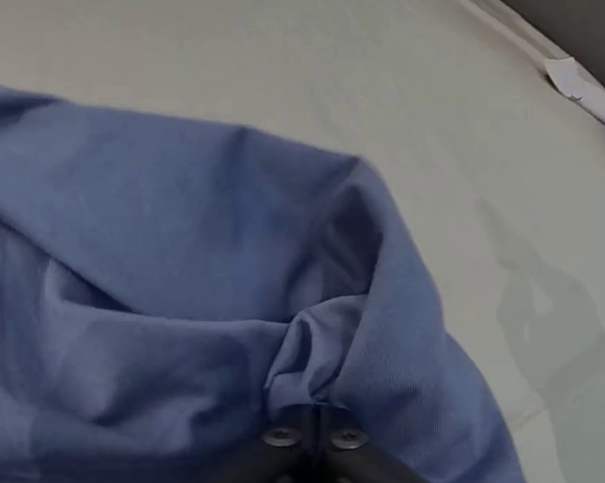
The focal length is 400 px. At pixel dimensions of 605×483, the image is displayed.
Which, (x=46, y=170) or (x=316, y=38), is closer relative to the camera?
(x=46, y=170)

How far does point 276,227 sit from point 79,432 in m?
0.11

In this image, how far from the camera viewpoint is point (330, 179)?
0.540 ft

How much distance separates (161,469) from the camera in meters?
0.11

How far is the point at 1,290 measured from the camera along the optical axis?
12.4 cm

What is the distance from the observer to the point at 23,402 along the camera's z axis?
0.11 meters

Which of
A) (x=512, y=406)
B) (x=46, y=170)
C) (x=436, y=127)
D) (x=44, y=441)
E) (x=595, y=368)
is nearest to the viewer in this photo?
(x=44, y=441)

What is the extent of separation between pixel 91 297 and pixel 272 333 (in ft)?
0.23

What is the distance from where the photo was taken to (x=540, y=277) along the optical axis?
22.8 centimetres

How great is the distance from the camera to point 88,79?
210 millimetres

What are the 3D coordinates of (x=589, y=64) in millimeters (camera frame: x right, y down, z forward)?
(510, -317, 542)

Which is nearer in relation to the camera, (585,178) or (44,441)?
(44,441)

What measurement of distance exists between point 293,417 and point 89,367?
69 mm

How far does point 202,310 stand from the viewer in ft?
0.48

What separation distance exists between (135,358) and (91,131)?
4.26 inches

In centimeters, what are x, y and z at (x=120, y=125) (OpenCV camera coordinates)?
(-8.5, -5.3, 16.9)

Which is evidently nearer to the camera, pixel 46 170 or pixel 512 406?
pixel 46 170

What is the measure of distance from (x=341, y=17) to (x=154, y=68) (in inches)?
8.62

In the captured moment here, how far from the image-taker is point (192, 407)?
0.12m

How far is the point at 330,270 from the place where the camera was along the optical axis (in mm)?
157

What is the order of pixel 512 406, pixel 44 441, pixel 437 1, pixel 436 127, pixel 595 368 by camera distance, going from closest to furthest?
1. pixel 44 441
2. pixel 512 406
3. pixel 595 368
4. pixel 436 127
5. pixel 437 1

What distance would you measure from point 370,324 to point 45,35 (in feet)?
0.95

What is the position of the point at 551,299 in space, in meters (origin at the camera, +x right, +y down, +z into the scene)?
(0.159, 0.038, 0.220)
